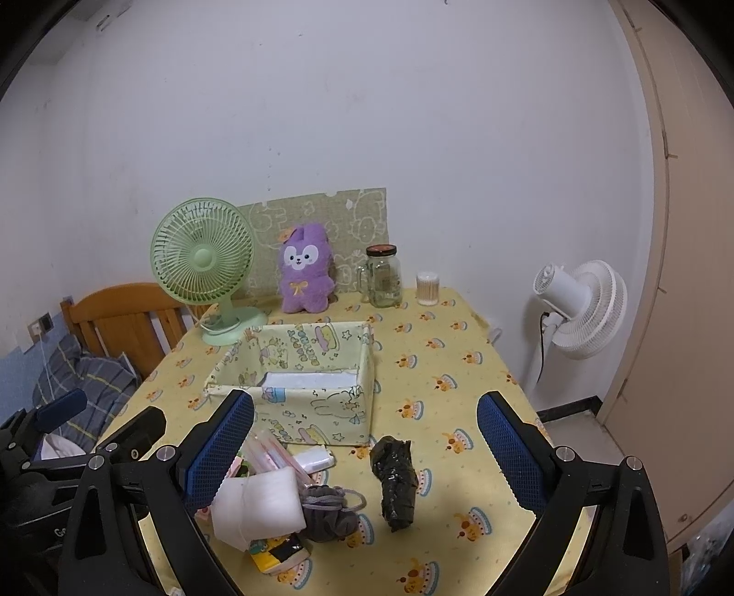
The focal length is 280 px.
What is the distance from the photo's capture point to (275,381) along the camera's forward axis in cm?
43.9

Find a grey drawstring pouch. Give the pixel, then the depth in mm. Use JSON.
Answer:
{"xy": [328, 509], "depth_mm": 213}

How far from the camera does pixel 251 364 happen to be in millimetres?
410

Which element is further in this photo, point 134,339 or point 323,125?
point 134,339

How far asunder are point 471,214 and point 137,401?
90.1cm

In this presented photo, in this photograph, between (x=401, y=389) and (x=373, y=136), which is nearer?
(x=401, y=389)

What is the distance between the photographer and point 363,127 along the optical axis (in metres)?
0.600

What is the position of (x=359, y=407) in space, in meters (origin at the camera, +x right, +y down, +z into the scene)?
(-0.005, 0.099, 0.289)

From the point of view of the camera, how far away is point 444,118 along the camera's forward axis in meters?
0.583

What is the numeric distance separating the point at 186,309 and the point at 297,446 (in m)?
0.716

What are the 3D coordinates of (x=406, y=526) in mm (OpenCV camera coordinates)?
(39, 199, 208)

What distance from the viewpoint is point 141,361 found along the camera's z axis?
34.28 inches

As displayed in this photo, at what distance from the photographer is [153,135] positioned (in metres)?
0.554

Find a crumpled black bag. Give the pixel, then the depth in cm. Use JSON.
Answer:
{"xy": [397, 482], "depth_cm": 23.3}

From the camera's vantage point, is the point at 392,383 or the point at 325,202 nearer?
the point at 392,383

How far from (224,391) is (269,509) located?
0.476 ft

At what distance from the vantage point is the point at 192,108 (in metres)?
0.536

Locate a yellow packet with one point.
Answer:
(278,553)

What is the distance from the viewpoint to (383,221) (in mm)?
708

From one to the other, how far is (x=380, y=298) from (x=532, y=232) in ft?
1.657
